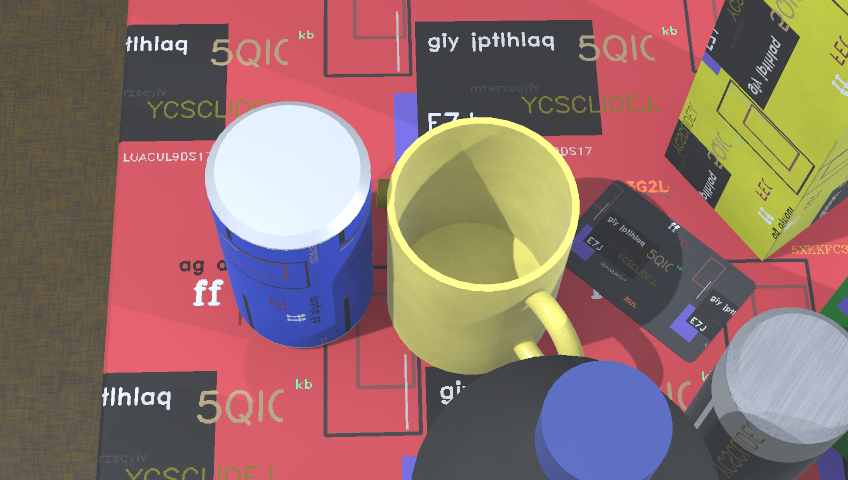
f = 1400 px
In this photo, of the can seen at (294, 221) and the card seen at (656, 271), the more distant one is the card.
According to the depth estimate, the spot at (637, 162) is 27 inches from the camera.
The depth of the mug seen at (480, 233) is 27 inches.
